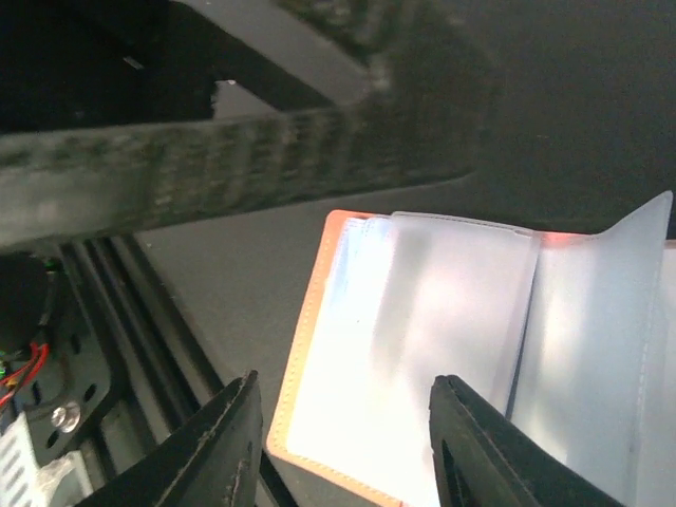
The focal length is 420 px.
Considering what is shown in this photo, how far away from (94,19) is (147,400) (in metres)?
0.179

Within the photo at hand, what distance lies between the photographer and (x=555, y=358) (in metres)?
0.131

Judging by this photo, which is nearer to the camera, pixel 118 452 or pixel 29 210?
pixel 29 210

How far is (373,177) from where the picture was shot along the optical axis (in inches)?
1.92

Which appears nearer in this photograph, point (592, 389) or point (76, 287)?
point (592, 389)

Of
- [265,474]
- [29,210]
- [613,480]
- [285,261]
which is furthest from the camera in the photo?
[285,261]

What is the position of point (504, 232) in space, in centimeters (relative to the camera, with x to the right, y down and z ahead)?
(5.9, -0.8, 14.3)

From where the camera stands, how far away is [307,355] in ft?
0.567

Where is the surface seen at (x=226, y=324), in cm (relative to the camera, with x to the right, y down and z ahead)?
(-5.3, 3.5, 20.5)

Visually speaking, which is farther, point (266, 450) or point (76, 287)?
point (76, 287)

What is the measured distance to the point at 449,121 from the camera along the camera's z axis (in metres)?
0.049

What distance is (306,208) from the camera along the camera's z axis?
0.660ft

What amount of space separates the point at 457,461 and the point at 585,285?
84mm

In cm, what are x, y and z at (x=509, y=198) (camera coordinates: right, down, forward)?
(6.7, -2.2, 15.6)

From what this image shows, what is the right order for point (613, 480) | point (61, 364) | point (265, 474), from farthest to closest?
point (61, 364)
point (265, 474)
point (613, 480)

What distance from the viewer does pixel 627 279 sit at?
12.7cm

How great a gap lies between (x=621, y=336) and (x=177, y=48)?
0.517 ft

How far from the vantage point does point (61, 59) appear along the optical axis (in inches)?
3.63

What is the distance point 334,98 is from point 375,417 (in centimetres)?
15.4

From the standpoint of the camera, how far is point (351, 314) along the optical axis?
16.7cm

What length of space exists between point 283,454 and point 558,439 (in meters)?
0.101

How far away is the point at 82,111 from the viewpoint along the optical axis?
0.103 m
